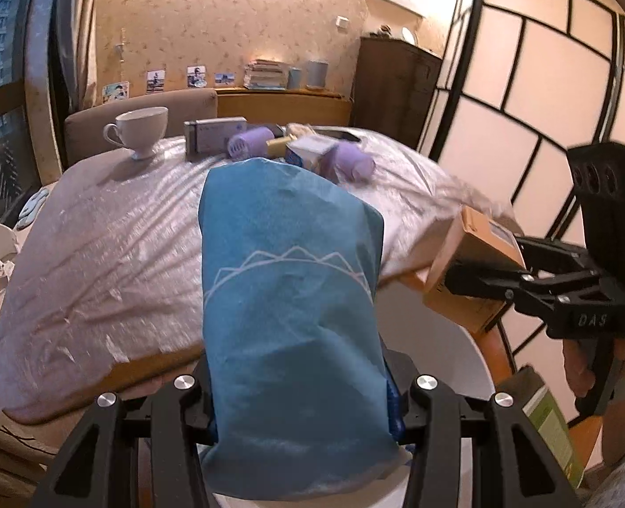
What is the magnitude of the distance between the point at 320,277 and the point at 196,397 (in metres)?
0.06

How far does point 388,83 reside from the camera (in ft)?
5.19

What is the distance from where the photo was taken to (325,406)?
0.07 meters

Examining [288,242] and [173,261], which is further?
[173,261]

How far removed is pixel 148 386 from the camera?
0.404 ft

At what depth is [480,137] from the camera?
958mm

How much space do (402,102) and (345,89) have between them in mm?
487

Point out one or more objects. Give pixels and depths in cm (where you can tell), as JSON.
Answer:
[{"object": "green book", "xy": [554, 428]}, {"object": "blue paper packet", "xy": [289, 288], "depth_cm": 7.9}]

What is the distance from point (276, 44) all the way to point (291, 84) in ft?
1.09

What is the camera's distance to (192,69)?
1.32m

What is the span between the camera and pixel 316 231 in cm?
8.8

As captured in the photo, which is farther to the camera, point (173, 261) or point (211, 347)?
point (173, 261)

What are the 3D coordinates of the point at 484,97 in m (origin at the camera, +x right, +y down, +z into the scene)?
(0.762, -0.696, 0.870)

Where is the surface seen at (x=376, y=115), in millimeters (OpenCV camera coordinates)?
(474, -1012, 1764)

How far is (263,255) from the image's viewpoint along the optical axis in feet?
0.27

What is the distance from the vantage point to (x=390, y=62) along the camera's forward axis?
59.32 inches

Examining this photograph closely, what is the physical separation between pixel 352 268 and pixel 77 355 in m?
0.18

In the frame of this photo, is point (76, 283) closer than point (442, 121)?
Yes
